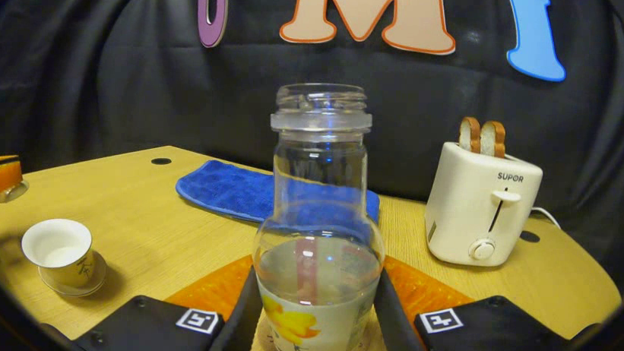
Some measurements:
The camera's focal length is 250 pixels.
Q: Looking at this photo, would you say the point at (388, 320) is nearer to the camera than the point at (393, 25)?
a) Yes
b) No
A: a
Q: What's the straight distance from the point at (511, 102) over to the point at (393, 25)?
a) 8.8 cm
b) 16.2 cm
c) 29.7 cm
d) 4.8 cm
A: c
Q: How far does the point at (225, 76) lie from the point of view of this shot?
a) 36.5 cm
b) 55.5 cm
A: b
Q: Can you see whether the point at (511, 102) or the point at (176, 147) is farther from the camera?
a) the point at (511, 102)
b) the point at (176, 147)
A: b
